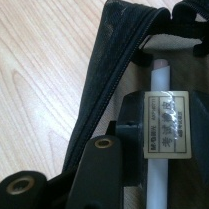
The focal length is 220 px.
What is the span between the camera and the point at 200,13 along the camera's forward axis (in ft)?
0.28

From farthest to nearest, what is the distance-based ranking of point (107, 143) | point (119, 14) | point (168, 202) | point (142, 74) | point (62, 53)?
point (62, 53), point (142, 74), point (168, 202), point (119, 14), point (107, 143)

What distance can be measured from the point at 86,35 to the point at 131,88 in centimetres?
5.8

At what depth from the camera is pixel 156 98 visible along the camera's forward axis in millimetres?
98

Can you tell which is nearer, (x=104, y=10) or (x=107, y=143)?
(x=107, y=143)

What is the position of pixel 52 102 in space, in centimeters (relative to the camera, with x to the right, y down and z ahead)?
(-3.7, -0.2, 17.2)

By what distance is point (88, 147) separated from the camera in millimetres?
71

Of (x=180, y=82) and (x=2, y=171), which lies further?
(x=2, y=171)

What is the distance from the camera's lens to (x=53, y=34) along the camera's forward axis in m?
0.18

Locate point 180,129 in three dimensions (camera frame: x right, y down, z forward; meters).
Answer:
(0.034, 0.011, 0.092)

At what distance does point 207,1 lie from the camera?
0.288 feet

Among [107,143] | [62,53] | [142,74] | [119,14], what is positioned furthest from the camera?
[62,53]

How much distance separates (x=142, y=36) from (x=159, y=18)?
29 mm

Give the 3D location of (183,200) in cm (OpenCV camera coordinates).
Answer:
(4.9, 6.1, 13.1)

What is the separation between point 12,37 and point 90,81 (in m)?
0.13

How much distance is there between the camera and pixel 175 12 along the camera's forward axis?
0.11 meters

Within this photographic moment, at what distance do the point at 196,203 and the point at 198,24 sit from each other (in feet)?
0.36

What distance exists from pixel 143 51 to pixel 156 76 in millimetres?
26

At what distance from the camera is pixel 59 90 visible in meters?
0.17

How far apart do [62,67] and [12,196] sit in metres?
0.13

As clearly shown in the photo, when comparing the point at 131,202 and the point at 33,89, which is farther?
the point at 33,89

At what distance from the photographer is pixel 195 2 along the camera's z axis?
90mm

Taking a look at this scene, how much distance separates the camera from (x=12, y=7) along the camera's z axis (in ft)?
0.66
